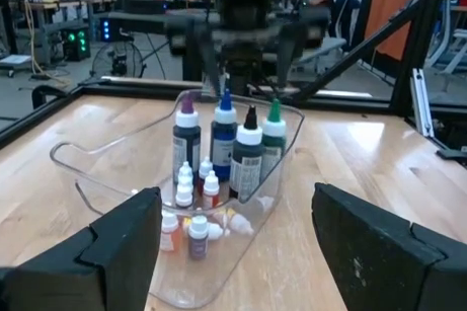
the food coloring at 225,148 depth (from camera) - 37.3 centimeters
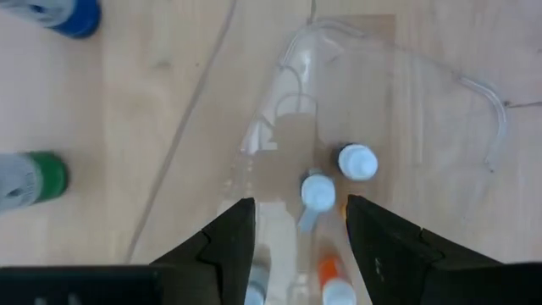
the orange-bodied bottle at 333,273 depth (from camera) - 15.9 centimeters
